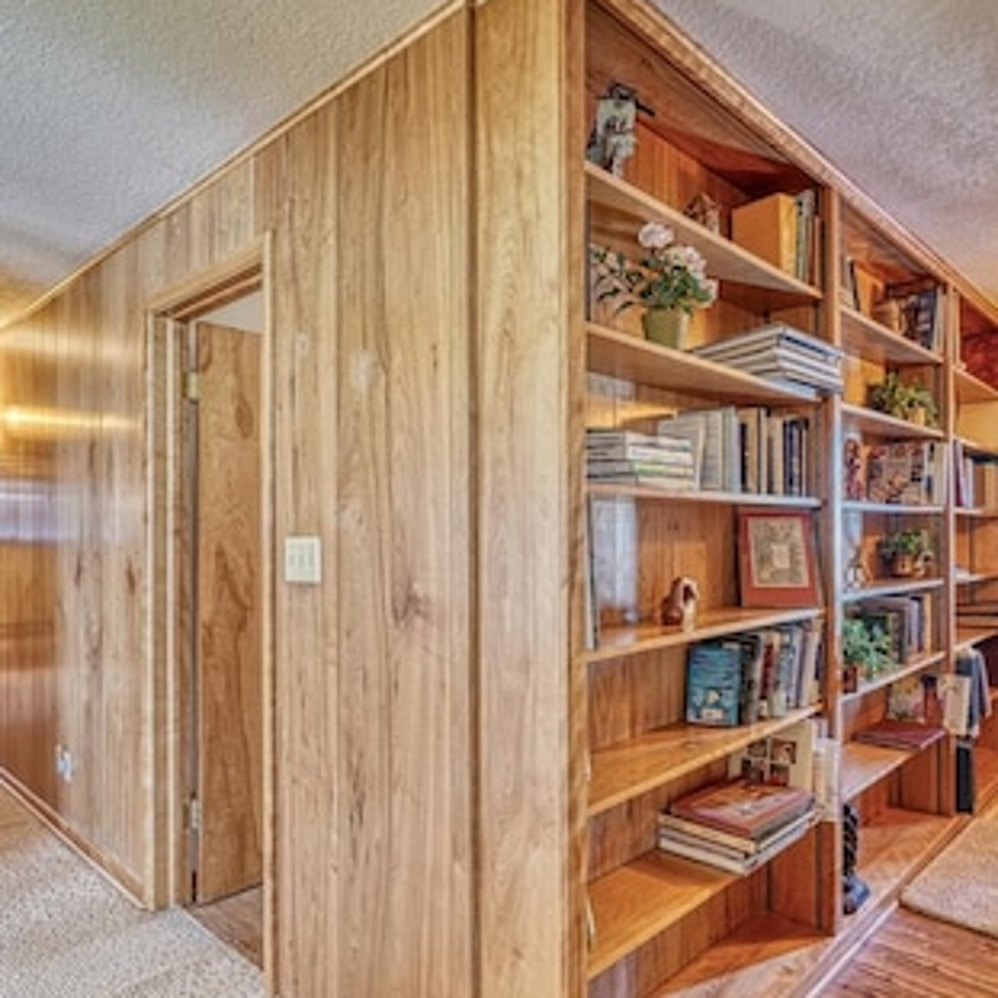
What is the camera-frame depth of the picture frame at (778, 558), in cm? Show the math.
Edges: (778, 510), (778, 607)
Physical size across the view ≈ 27.3 cm
Size in the image = 607 − 510 = 97 px
Focal length ≈ 790 px
Depth = focal length × physical size ÷ size in the image = 790 × 27.3 ÷ 97 = 222.3 cm
